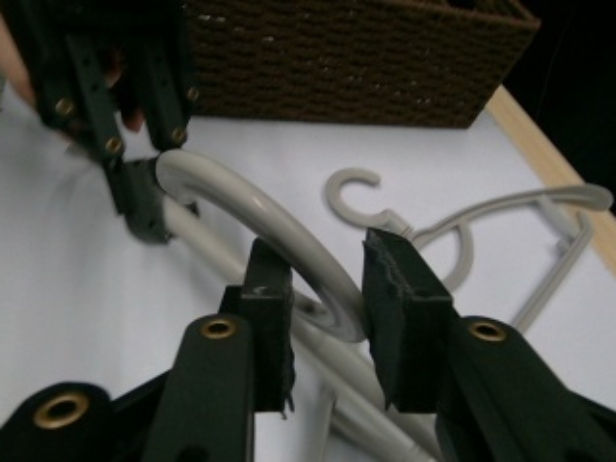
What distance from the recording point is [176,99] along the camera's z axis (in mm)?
191

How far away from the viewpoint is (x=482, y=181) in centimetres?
42.1

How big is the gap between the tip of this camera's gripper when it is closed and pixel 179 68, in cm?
12.9

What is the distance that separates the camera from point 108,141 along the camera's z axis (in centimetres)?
16.5

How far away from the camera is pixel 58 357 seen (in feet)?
0.749

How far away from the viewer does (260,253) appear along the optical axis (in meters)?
0.095

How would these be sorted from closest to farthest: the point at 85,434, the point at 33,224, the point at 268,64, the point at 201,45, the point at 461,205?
the point at 85,434 → the point at 33,224 → the point at 201,45 → the point at 268,64 → the point at 461,205

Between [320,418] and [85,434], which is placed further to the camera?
[320,418]

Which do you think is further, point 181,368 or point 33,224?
point 33,224

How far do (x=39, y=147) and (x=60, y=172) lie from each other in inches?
1.27

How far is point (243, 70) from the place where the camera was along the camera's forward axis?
34.6 centimetres

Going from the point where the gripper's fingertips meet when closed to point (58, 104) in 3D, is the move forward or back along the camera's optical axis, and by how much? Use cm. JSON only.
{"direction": "forward", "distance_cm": 4.2}

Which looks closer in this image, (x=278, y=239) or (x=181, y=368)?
(x=181, y=368)

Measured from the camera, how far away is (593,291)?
36.6cm

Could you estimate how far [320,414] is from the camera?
239 millimetres

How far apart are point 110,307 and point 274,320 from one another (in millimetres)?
213

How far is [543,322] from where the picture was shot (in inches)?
13.03

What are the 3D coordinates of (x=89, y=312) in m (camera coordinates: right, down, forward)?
(-0.133, 0.050, 0.247)

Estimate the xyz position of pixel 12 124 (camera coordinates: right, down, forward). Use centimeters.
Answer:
(-23.7, -8.6, 32.1)

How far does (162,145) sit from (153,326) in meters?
0.118

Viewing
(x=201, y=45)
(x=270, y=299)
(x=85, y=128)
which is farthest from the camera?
(x=201, y=45)

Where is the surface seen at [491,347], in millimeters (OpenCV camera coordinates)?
(29, 19, 68)

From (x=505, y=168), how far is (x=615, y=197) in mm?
1286

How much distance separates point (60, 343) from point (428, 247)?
0.272 m

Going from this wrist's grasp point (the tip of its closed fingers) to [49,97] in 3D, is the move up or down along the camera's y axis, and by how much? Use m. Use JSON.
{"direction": "up", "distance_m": 0.057}

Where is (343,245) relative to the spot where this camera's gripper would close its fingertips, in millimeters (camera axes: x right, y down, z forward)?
(24, 5, 215)
